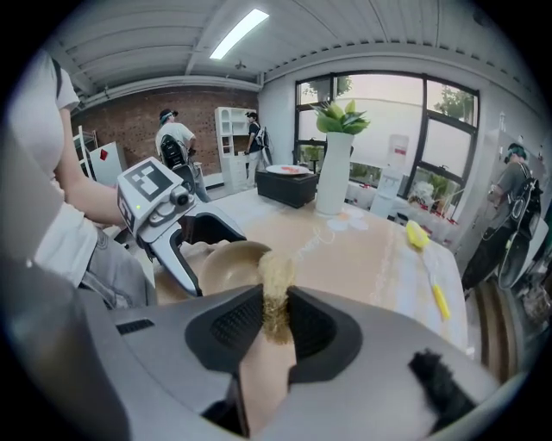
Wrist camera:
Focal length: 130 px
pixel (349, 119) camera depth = 26 centimeters
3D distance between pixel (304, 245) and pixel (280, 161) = 343 centimeters
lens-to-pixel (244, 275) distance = 21 centimeters
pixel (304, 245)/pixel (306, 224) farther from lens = pixel (306, 224)
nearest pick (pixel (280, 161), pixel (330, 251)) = pixel (330, 251)
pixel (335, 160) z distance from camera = 32 centimeters
